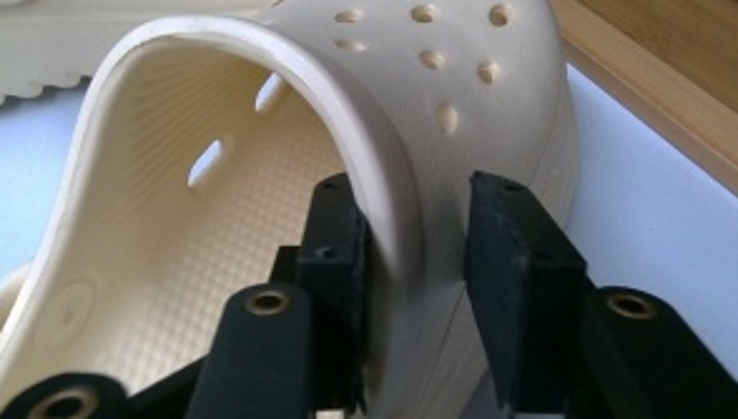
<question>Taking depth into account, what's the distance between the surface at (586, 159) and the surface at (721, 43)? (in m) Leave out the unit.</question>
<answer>0.080</answer>
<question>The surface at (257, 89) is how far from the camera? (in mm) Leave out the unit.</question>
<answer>159</answer>
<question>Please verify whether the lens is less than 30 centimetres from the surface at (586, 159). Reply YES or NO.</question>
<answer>YES</answer>
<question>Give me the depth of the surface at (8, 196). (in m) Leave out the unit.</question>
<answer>0.210</answer>
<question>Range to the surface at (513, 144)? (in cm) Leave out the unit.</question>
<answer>11.9</answer>
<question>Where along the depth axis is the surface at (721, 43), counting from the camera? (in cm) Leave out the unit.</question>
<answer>20.9</answer>
